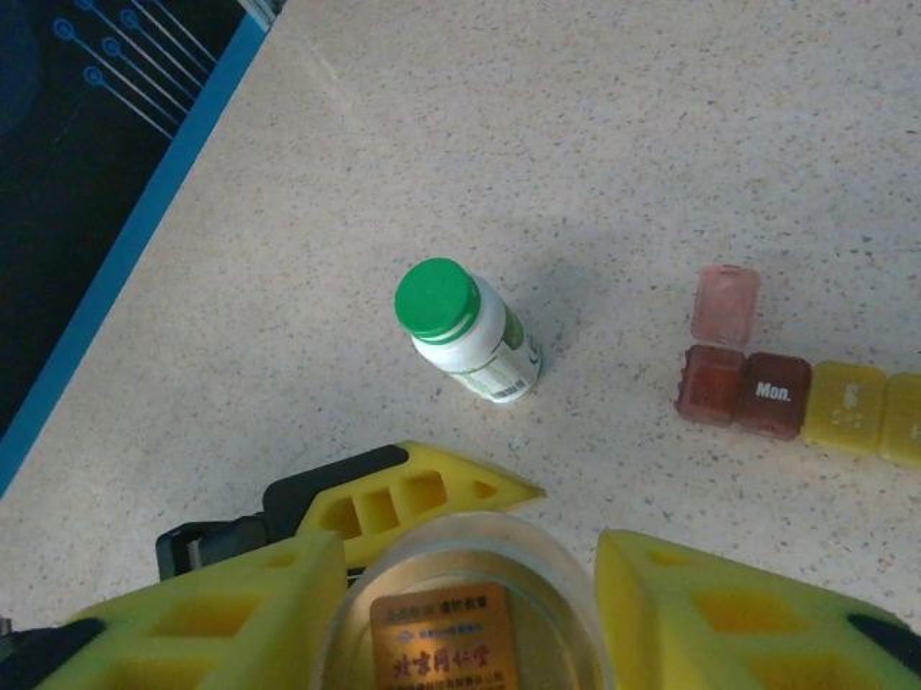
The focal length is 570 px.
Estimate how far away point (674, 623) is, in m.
0.064
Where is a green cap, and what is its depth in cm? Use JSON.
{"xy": [462, 327], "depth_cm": 26.4}
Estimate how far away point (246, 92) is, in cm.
60.5
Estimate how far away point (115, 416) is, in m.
0.497
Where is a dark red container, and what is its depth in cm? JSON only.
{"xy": [713, 385], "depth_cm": 28.0}
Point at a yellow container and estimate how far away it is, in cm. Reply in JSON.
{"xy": [846, 407], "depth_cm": 25.2}
